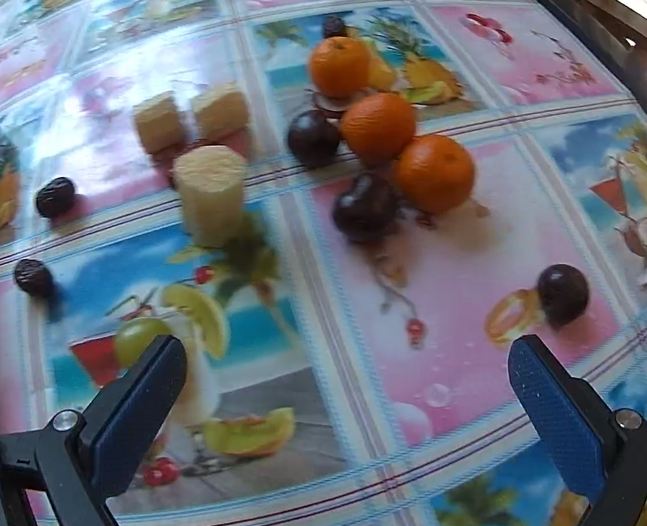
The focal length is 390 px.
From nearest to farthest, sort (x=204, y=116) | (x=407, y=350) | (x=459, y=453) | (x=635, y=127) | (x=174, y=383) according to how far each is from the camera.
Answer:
(x=174, y=383), (x=459, y=453), (x=407, y=350), (x=204, y=116), (x=635, y=127)

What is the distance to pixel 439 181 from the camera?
154mm

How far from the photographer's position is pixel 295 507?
0.123 metres

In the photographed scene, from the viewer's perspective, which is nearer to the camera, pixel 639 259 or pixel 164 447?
pixel 164 447

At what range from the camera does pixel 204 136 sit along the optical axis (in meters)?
0.177

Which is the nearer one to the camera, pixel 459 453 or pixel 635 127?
pixel 459 453

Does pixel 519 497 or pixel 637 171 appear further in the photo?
pixel 637 171

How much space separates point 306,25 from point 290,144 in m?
0.128

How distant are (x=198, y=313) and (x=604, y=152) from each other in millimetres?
255

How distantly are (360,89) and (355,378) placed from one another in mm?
150

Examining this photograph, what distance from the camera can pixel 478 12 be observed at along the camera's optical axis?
254 millimetres

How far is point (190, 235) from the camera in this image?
0.171 metres

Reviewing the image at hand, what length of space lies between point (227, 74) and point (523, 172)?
186 mm

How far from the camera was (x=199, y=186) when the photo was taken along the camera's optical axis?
141mm

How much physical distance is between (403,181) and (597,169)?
138 mm

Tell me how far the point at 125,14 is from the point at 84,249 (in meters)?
0.232

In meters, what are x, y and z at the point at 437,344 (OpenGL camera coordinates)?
(0.046, -0.034, -0.151)

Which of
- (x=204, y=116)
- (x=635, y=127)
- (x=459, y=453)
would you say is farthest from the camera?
(x=635, y=127)

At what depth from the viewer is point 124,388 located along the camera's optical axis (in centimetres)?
8.2

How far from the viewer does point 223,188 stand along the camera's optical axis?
0.142 metres

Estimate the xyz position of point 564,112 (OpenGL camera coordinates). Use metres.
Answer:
(0.162, 0.098, -0.208)

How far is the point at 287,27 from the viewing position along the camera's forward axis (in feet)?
0.770

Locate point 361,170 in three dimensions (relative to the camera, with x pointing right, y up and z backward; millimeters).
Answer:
(19, 46, -187)
